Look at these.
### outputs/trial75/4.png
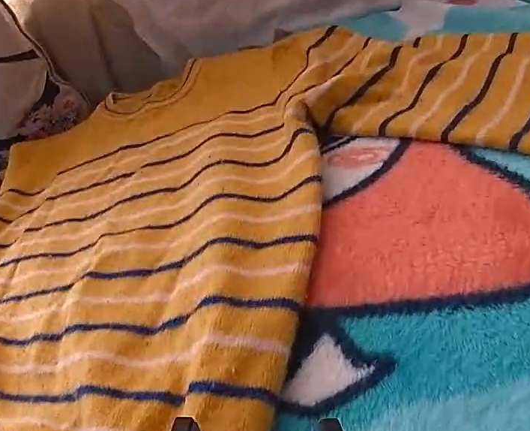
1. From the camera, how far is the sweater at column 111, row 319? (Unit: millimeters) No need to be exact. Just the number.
230
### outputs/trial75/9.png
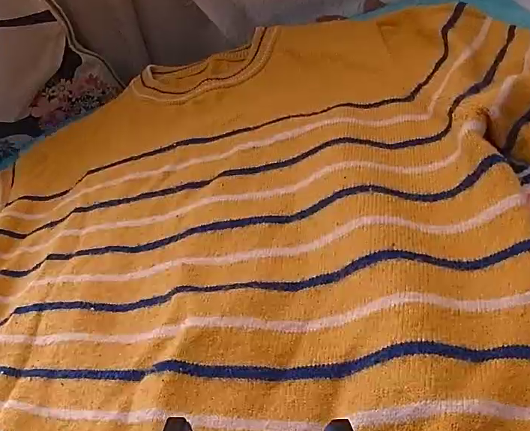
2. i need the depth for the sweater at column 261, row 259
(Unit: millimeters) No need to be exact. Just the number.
200
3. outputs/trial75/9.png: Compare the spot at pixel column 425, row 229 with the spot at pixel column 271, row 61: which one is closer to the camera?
spot at pixel column 425, row 229
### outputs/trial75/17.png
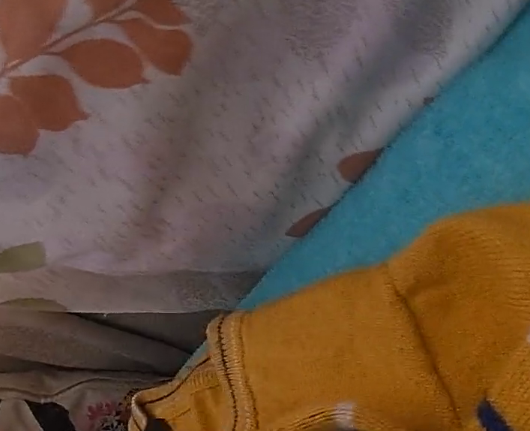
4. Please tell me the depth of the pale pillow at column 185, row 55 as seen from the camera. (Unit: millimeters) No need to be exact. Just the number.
134
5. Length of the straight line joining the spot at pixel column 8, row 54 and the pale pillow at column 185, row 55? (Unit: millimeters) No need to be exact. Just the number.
55
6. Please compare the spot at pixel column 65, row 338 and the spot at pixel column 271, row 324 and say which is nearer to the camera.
spot at pixel column 271, row 324
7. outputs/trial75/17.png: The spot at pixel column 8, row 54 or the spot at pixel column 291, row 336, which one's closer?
spot at pixel column 8, row 54
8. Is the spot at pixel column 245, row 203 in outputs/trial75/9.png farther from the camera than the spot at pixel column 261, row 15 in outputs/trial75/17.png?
yes
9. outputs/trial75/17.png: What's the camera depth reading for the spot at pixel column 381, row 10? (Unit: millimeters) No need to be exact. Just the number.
138
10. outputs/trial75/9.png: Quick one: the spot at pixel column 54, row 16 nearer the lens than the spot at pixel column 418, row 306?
no
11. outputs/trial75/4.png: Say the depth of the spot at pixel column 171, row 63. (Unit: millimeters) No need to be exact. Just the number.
549
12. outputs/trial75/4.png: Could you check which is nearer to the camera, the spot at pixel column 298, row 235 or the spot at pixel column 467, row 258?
spot at pixel column 467, row 258
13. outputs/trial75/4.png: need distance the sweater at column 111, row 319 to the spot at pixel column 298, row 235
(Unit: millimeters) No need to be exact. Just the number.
107
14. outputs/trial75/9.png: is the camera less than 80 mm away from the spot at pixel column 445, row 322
no
